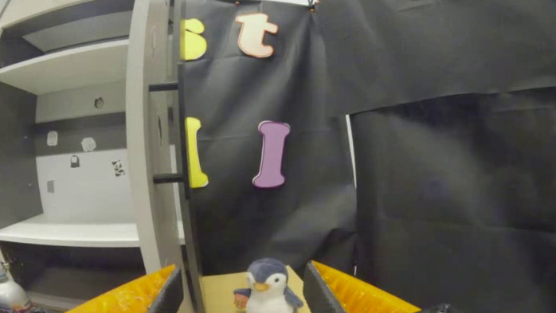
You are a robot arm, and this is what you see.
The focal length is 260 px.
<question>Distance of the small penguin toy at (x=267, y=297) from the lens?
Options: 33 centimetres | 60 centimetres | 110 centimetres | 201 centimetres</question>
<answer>60 centimetres</answer>
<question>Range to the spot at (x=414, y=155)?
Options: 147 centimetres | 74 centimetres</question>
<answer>74 centimetres</answer>
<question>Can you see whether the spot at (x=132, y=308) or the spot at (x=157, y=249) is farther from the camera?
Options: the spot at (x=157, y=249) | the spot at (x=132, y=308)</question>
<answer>the spot at (x=157, y=249)</answer>
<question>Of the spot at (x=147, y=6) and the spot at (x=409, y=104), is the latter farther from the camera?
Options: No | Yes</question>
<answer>Yes</answer>
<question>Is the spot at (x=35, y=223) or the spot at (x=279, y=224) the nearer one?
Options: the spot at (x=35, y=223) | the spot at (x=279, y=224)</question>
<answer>the spot at (x=35, y=223)</answer>
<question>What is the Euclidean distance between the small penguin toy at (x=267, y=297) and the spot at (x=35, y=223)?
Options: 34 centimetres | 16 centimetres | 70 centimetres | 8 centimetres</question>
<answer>70 centimetres</answer>
